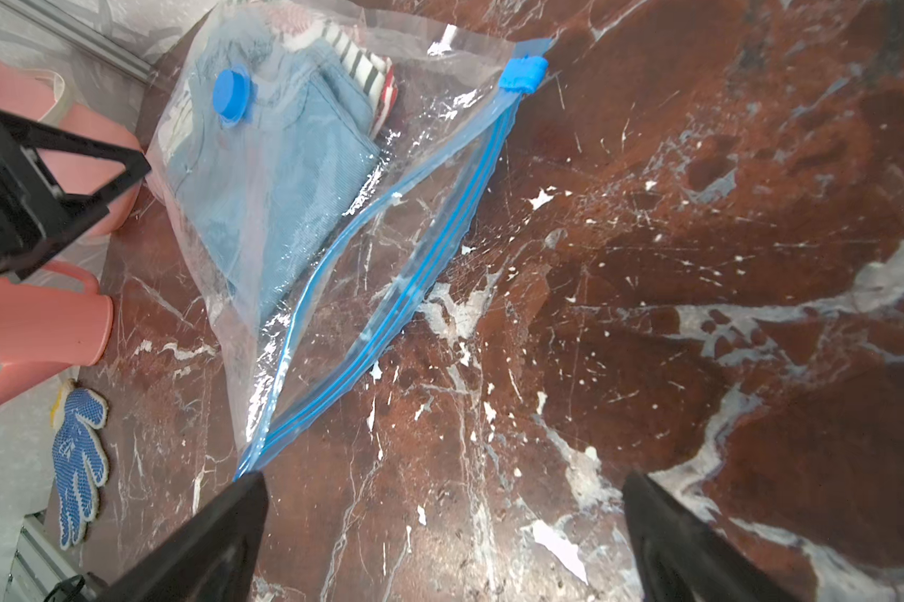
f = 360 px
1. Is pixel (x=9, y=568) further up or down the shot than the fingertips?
Down
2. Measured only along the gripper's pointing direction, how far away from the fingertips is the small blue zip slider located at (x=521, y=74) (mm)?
160 millimeters
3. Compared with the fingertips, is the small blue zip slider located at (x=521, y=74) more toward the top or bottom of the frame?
Top
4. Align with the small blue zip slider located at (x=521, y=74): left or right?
Right
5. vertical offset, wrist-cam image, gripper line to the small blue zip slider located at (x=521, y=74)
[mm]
Up by 95 millimeters
